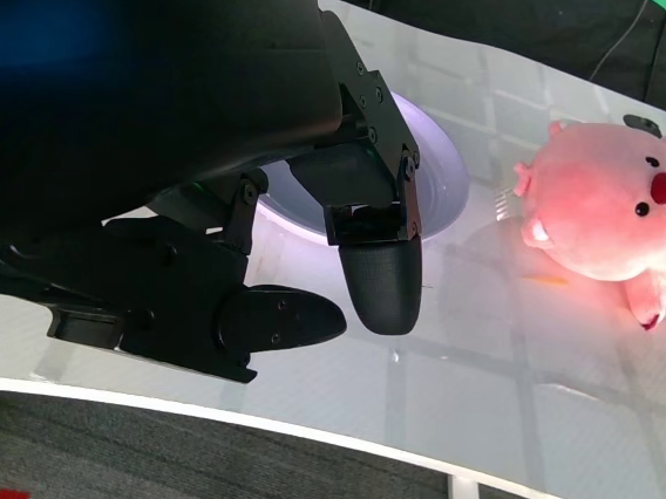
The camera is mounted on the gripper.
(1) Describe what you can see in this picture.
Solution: A black robotic gripper reaches over a white table that holds a pale round container and a plush toy.
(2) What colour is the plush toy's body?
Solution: Pink
(3) Tell which is farther away: the doll at (x=607, y=202) or the plate at (x=443, y=178). Answer in a sentence.
Solution: The plate is the farther one.
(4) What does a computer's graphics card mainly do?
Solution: It processes and produces the images shown on the screen.
